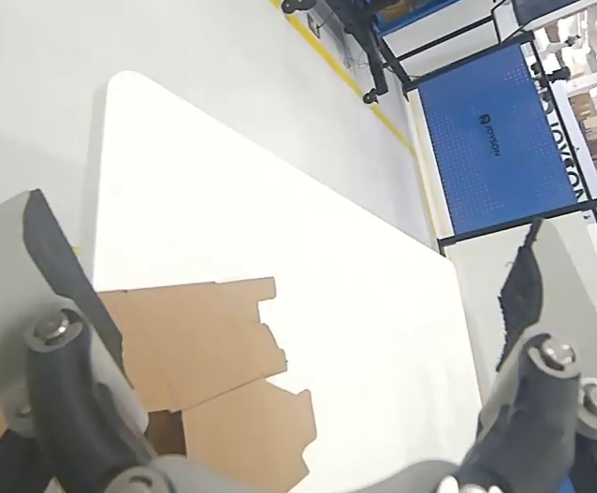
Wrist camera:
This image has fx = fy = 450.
pixel (225, 376) distance from lens ... 1.0 feet
pixel (215, 58) depth (from camera) ... 5.1 feet
pixel (396, 106) depth estimate ... 11.7 feet
pixel (396, 106) → pixel (225, 376) length ... 11.8 feet
shallower of pixel (191, 444) and pixel (360, 179) ... pixel (191, 444)
farther item, pixel (396, 66) vs pixel (36, 140) ... pixel (396, 66)
pixel (191, 444) ↔ pixel (215, 58) distance ... 5.0 feet
